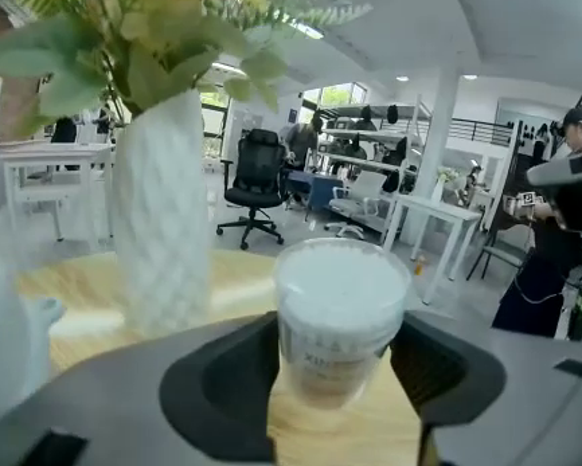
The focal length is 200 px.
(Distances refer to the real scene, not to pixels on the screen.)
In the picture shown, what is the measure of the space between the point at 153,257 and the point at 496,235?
282.5 cm

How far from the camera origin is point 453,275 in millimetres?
1760

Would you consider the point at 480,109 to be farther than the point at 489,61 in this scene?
Yes

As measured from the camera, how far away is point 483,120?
14.818ft

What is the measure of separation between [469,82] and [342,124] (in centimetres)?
668.8

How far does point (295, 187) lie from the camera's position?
3071 mm

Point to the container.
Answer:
(338, 318)

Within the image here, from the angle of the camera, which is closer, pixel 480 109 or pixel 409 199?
pixel 409 199

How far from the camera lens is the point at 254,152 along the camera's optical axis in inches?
82.82

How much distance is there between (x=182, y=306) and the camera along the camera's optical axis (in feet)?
0.467

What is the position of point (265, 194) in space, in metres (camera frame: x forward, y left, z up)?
(2.101, 0.271, 0.401)

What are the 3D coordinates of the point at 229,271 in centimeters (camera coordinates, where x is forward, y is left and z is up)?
(29.2, 8.9, -5.6)

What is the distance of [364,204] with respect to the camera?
220.4 cm

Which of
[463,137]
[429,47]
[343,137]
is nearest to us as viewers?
[429,47]

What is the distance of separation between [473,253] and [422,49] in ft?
11.195

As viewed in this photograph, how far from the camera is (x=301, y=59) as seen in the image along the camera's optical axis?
126.55 inches

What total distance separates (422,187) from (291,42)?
324.6cm

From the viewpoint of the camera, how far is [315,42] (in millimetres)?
2486

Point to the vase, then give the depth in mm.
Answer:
(164, 215), 114 mm
